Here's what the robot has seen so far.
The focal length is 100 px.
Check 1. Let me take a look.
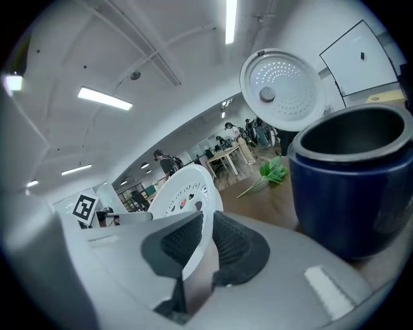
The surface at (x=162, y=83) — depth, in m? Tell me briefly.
About 2.26 m from the camera.

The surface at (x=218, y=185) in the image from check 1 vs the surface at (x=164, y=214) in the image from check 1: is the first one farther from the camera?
Yes.

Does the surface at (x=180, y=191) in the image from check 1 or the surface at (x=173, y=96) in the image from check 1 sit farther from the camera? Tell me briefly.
The surface at (x=173, y=96) in the image from check 1 is deeper.

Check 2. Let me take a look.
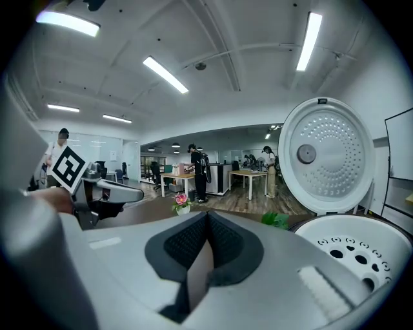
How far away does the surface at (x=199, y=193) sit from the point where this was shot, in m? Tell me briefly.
Somewhere near 2.38 m.

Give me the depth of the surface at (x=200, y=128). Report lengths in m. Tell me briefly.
Roughly 3.04 m.

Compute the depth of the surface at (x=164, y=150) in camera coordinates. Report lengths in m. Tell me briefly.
I'd say 4.62 m.

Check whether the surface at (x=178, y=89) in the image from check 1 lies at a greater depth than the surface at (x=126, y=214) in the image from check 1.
Yes.

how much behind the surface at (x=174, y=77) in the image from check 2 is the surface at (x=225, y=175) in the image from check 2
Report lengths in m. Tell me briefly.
The surface at (x=225, y=175) in the image from check 2 is farther by 1.55 m.

